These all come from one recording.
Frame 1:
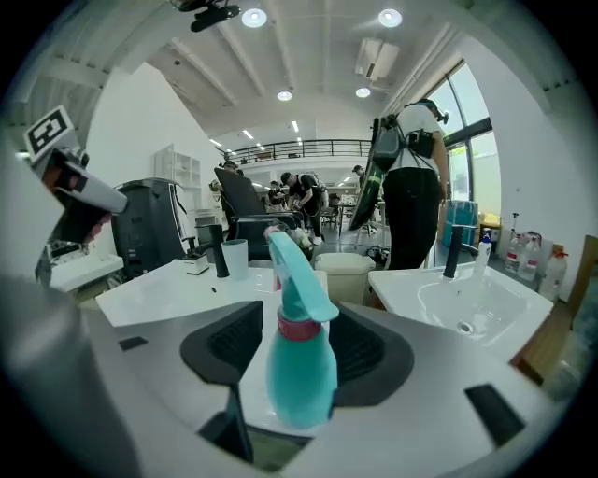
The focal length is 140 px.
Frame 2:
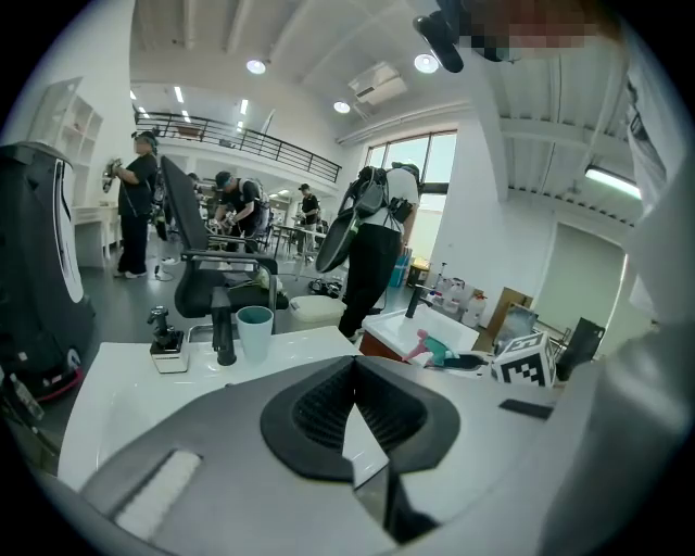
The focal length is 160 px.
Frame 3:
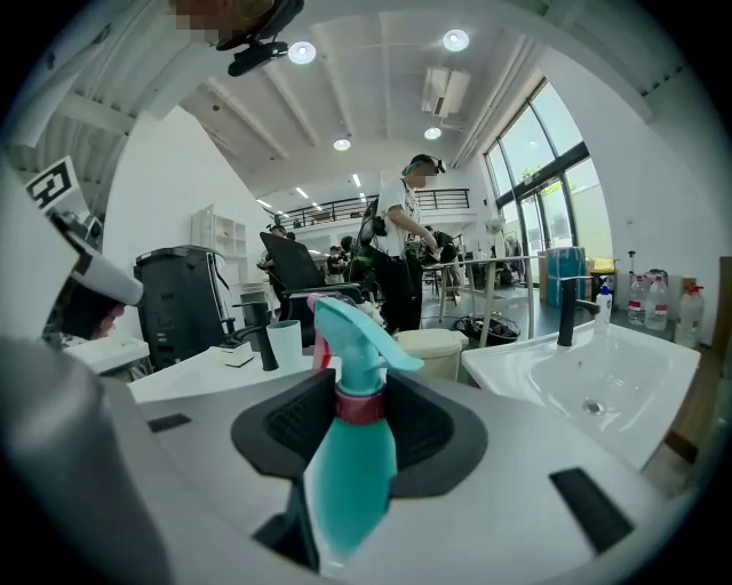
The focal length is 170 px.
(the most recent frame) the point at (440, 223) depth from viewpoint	527 centimeters
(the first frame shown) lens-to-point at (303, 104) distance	433 centimeters
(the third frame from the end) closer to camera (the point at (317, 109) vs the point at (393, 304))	the point at (393, 304)
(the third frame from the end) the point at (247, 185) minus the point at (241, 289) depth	68 centimeters
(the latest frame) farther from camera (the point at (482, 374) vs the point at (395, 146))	the point at (395, 146)
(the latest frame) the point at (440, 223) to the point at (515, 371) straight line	592 centimeters
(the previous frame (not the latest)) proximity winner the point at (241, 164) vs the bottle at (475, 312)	the bottle at (475, 312)
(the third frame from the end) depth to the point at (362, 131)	470 centimeters
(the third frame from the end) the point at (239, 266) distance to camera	40 centimeters
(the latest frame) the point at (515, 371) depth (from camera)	27 centimeters
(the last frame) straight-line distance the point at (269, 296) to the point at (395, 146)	596 centimeters
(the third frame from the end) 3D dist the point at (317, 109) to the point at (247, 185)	581 centimeters
